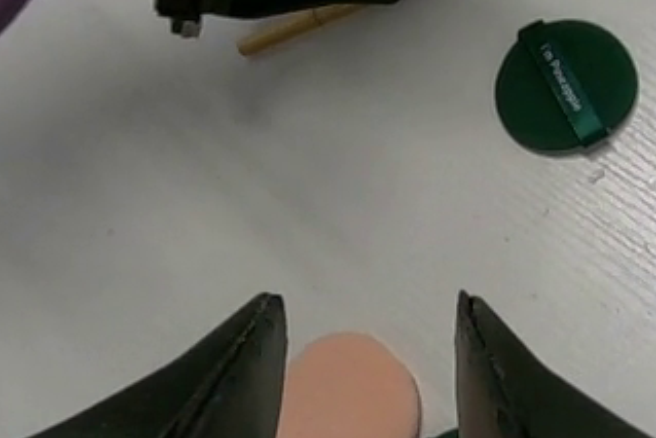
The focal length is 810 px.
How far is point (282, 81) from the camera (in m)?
0.353
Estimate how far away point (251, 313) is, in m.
0.130
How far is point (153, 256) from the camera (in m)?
0.356
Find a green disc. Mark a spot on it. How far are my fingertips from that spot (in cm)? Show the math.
Where the fingertips would meet: pixel (369, 314), depth: about 14.9 cm
Green disc: pixel (564, 87), depth: about 29.2 cm
Forward = object depth - fingertip depth = 29.2 - 14.9 = 14.3 cm
Right of the fingertips: about 6.4 cm
Down from the fingertips: about -6.6 cm
Distance = sqrt(forward^2 + right^2 + down^2) = sqrt(14.3^2 + 6.4^2 + (-6.6)^2) = 17.0 cm
